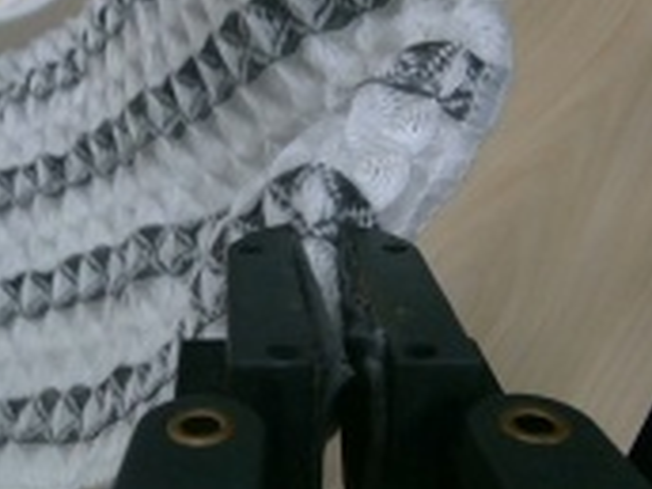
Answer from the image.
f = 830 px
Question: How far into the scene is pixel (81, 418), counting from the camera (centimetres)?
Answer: About 20.0 centimetres.

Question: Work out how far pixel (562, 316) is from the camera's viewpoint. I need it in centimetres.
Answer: About 25.5 centimetres.

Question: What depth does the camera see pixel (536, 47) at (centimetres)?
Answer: About 32.2 centimetres.

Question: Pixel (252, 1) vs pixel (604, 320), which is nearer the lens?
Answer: Pixel (252, 1).

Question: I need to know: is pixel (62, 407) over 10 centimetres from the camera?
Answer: Yes.

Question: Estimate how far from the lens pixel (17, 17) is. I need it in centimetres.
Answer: About 26.0 centimetres.

